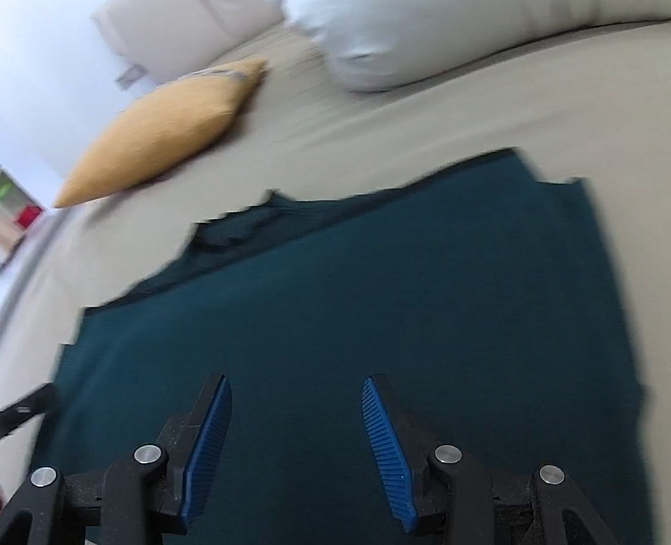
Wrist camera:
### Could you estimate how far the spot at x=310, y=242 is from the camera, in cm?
25.8 centimeters

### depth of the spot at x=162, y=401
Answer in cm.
22.1 centimeters

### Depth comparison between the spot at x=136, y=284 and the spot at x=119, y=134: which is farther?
The spot at x=119, y=134

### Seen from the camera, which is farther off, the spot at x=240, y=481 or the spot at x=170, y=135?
The spot at x=170, y=135

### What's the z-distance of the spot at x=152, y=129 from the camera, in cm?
47.7 centimeters

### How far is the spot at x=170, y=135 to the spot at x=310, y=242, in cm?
36.5 centimeters

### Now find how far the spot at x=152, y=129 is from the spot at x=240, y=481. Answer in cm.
51.2 centimeters

